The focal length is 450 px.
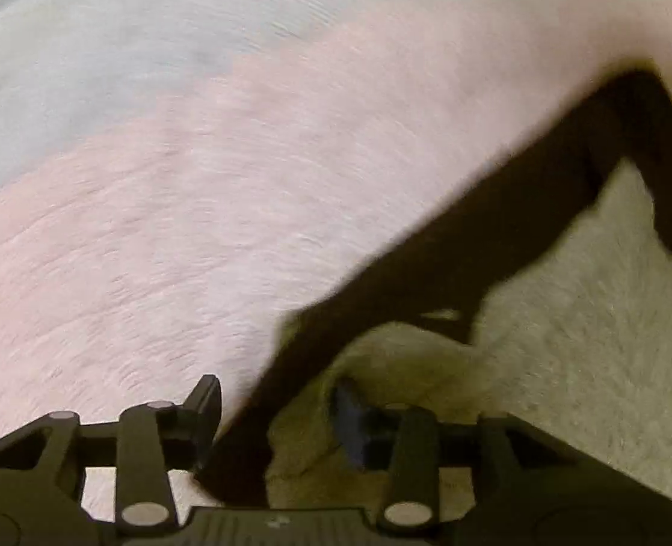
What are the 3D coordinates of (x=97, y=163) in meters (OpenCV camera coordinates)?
(-0.138, -0.066, 0.228)

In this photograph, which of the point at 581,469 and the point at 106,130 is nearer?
the point at 581,469

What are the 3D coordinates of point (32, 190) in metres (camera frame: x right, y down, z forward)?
(-0.186, -0.054, 0.224)

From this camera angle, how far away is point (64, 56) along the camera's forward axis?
0.805ft

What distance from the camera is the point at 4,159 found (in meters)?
0.229

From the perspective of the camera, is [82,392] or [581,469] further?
[82,392]

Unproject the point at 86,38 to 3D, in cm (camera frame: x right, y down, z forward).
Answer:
(-17.3, -17.2, 24.9)

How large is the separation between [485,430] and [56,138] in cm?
28.1

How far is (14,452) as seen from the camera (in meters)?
0.068

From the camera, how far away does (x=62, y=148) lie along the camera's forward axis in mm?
230

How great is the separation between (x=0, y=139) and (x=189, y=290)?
0.190 m

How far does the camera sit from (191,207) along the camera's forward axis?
223mm

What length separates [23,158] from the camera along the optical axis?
229mm

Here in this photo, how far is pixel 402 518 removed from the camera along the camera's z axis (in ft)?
0.200

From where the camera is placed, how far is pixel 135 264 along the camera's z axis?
0.215 m

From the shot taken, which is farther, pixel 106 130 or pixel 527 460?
pixel 106 130

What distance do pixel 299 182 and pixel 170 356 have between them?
110mm

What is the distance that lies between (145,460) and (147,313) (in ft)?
0.499

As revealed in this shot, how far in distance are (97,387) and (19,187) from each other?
141mm

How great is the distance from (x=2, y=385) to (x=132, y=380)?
91 mm

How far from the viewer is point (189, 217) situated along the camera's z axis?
22.1cm
